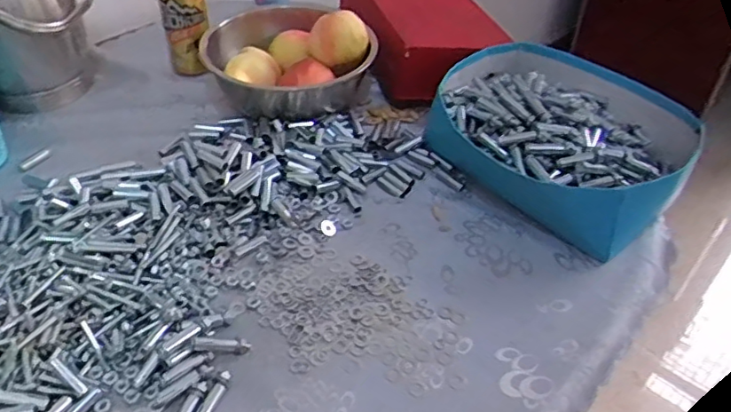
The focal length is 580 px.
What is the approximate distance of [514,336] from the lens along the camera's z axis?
0.571 meters

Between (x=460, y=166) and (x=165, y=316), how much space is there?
0.383m

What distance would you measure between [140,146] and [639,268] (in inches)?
24.86

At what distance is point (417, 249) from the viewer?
0.652 metres

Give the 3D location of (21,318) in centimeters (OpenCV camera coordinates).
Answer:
(-31.0, 10.1, 52.7)

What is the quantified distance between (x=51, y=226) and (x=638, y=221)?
630 mm

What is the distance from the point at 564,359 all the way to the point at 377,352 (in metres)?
0.177

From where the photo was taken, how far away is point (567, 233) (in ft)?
2.134

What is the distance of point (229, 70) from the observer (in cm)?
79.2

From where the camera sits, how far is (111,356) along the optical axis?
0.533m

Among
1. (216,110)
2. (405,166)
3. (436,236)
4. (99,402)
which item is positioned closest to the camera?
(99,402)

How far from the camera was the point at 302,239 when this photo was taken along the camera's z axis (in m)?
0.654

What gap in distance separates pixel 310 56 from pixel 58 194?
14.40 inches

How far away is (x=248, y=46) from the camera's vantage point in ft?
2.687

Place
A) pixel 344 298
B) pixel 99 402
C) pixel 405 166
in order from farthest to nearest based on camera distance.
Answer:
1. pixel 405 166
2. pixel 344 298
3. pixel 99 402

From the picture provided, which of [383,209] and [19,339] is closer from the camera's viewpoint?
[19,339]

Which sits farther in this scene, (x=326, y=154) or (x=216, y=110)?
(x=216, y=110)

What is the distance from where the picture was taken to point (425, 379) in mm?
534

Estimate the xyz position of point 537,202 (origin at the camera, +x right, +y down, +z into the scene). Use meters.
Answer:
(0.187, -0.004, 0.636)

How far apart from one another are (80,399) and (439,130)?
1.566 ft

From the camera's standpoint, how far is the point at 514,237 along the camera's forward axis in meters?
0.666

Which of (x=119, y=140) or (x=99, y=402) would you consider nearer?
(x=99, y=402)

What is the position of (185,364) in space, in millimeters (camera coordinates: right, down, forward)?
(-160, 141, 521)
